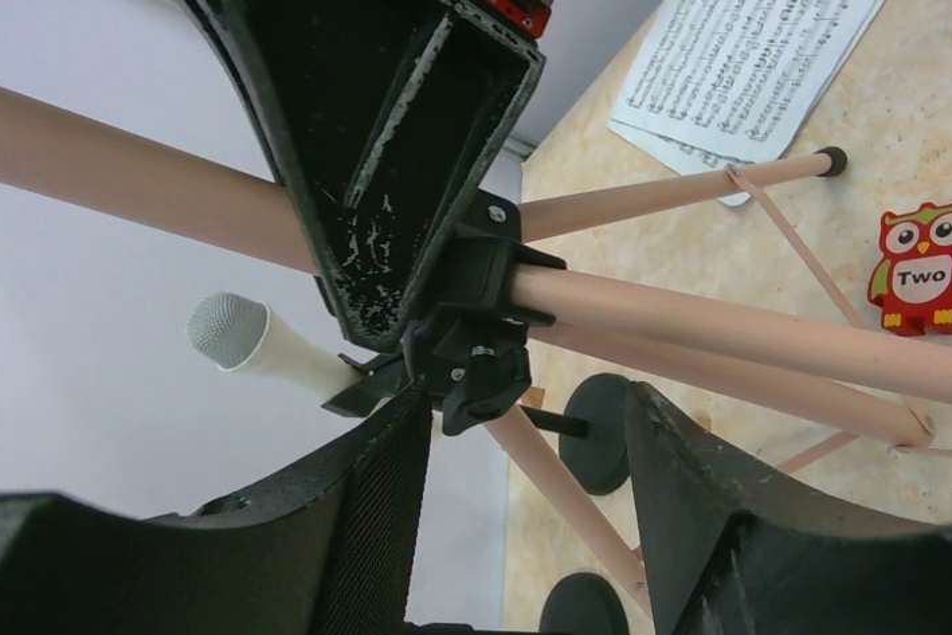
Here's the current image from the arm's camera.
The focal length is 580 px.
(1) How far across, left or right, is the white microphone at (236, 332) from the jaws? Measure in cm. Round it.
Solution: 18cm to the left, approximately.
(2) Approach-axis distance from fingertips to the white microphone at (236, 332), please. Measure in cm. Round it.
Solution: 14cm from the fingertips.
